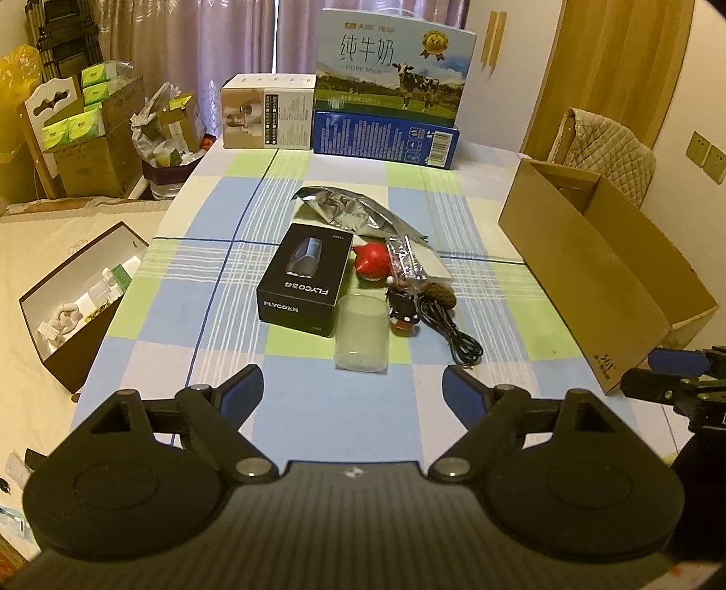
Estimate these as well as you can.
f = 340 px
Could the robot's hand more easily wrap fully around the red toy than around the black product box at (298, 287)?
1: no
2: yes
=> 2: yes
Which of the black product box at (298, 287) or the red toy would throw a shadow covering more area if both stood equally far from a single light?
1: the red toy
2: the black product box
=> 2: the black product box
